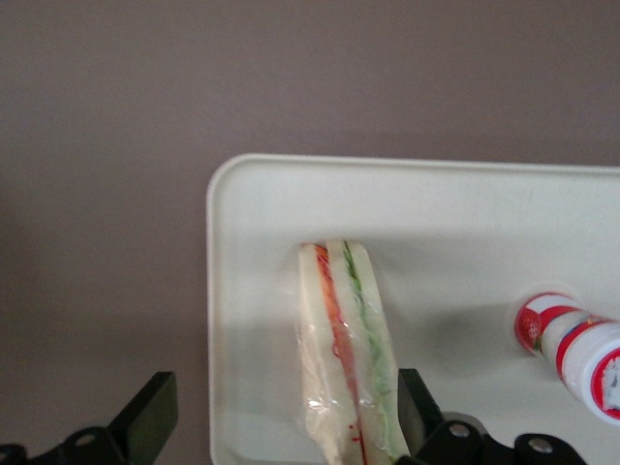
**How far is point (20, 439) to point (404, 267), in metres? Answer in JSON.**
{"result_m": 0.346}

**quick check: the cream tray at (456, 208) or the small red-and-white cup at (574, 351) closer to cam? Answer in JSON.**
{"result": "small red-and-white cup"}

**what is distance of the sandwich at (346, 360) to the camera
Measure in metres. Answer in JSON.**
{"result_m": 0.213}

**Of point (325, 367) and point (162, 218), which has the smaller depth? Answer in JSON.**
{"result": "point (325, 367)"}

**how far is the sandwich at (346, 360) from the cream tray at (456, 208) in real life
Measure in metres. Answer in JSON.**
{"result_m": 0.137}

